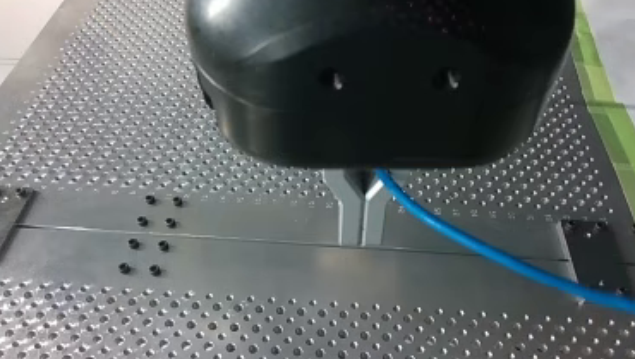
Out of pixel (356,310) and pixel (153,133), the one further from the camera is pixel (153,133).
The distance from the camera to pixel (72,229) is 55 cm.
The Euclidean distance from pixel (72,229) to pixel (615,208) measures 59 cm.
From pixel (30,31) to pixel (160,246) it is 158 cm.
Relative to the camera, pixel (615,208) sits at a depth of 58 cm.
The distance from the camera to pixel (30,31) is 178 cm.
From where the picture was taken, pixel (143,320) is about 48 cm away.
